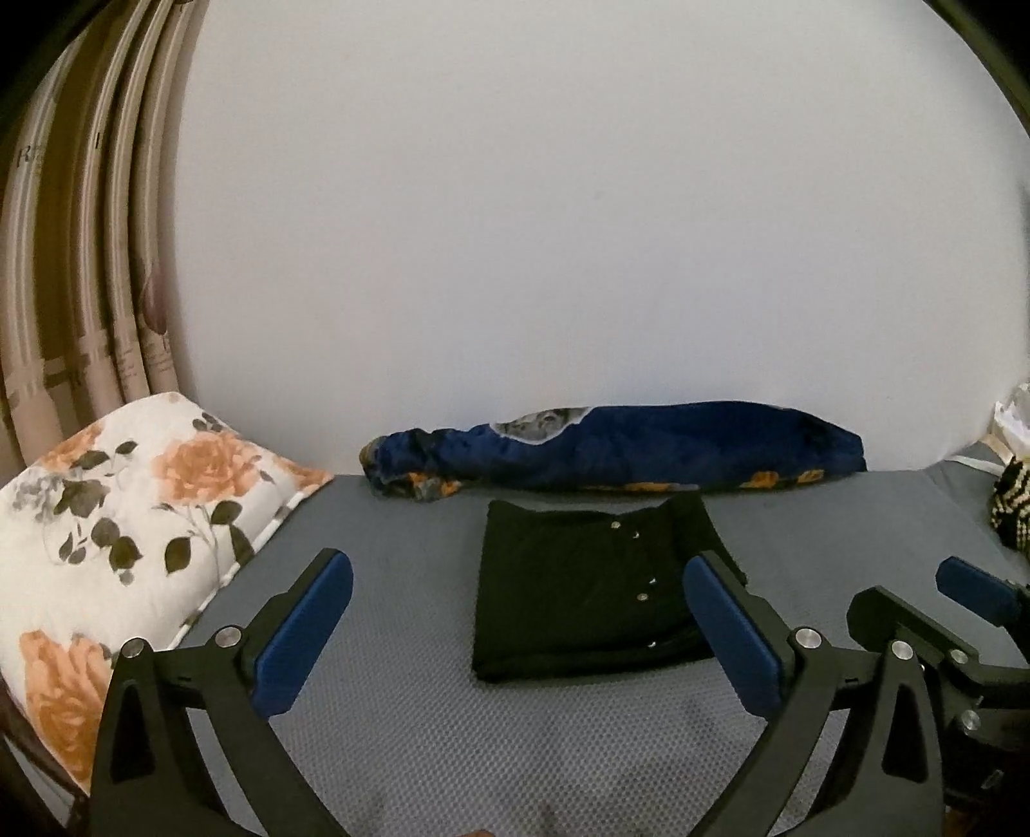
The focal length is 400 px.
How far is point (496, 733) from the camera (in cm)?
24.8
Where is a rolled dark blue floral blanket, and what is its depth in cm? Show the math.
Location: (618, 451)
Opposite edges: (610, 406), (614, 492)
Size in pixels = √((614 − 610)² + (492 − 406)²) = 86 px
Actual size ≈ 12.1 cm
Distance = focal length × actual size ÷ size in pixels = 400 × 12.1 ÷ 86 = 56.3 cm
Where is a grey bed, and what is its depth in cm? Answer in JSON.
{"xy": [400, 709], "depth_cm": 26.6}
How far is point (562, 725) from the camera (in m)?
0.251
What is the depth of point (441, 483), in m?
0.572
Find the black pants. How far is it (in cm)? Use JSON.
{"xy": [580, 586], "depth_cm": 36.1}
